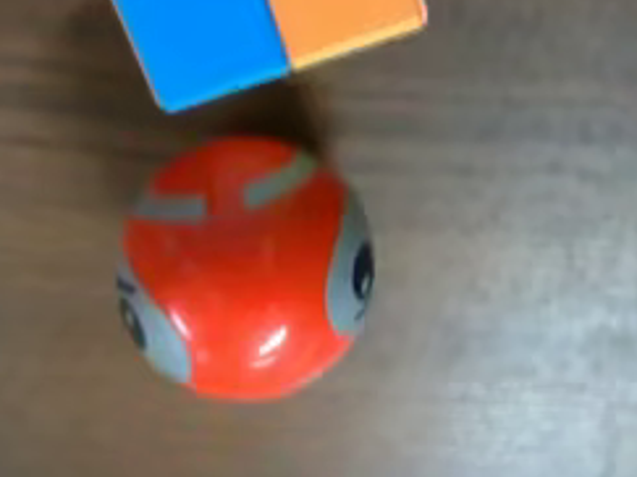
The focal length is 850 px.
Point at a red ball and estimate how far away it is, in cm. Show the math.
Position in the image: (247, 242)
Edge pixels: (229, 396), (265, 139)
Span in pixels = √((265 − 229)² + (396 − 139)²) = 260 px
True span ≈ 5.6 cm
Distance = focal length × true span ÷ span in pixels = 850 × 5.6 ÷ 260 = 18.3 cm
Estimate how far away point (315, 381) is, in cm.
25.1
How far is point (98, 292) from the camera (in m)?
0.237
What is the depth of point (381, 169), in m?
0.214
